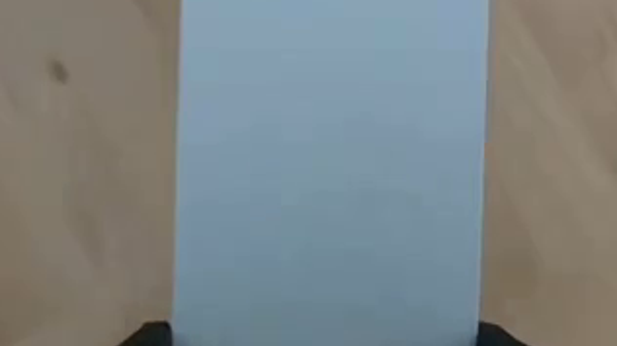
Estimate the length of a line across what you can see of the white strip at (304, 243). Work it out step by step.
True size ≈ 4.7 cm
Endpoints: (177, 240), (478, 248)
Size in pixels = √((478 − 177)² + (248 − 240)²) = 301 px
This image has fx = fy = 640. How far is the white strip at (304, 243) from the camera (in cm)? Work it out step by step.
Distance from the camera = focal length × true size / size in pixels = 640 × 4.7 / 301 = 10.0 cm
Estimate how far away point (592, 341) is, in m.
0.165
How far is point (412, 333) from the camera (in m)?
0.097
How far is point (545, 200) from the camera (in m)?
0.170
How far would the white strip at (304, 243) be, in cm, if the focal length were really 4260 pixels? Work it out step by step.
Distance from the camera = focal length × true size / size in pixels = 4260 × 4.7 / 301 = 66.5 cm
